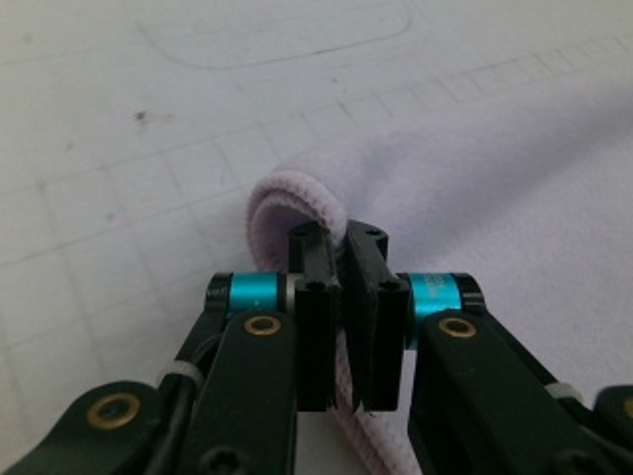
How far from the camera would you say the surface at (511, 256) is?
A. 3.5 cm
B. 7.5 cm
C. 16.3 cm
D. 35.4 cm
C
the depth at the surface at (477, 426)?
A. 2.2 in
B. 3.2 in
A
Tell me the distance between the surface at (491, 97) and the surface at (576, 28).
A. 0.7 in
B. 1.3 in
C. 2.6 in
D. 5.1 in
D
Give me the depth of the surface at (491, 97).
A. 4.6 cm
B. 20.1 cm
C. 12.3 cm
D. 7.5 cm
B
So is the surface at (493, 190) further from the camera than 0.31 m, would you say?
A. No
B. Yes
A
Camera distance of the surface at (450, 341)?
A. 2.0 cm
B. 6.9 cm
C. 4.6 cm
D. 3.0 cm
B
